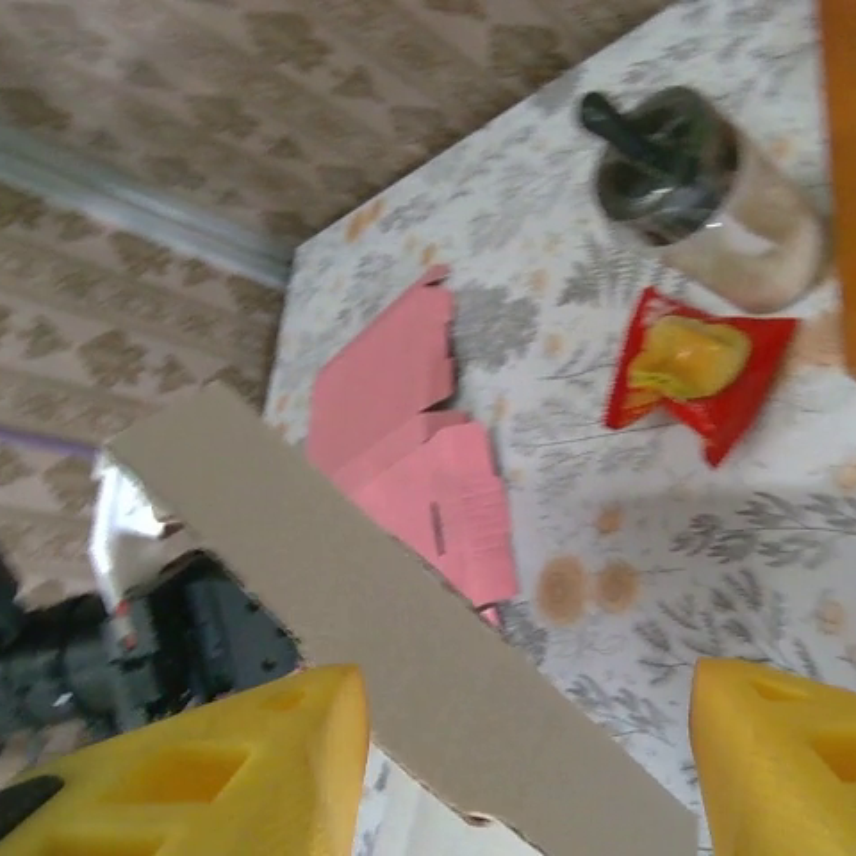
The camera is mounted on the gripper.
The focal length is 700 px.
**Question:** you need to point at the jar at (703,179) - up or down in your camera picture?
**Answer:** The answer is up.

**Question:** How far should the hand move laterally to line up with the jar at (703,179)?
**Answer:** 7.3 centimetres right, roughly.

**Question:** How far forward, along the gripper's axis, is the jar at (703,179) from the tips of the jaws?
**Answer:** 22.0 centimetres in the pointing direction.

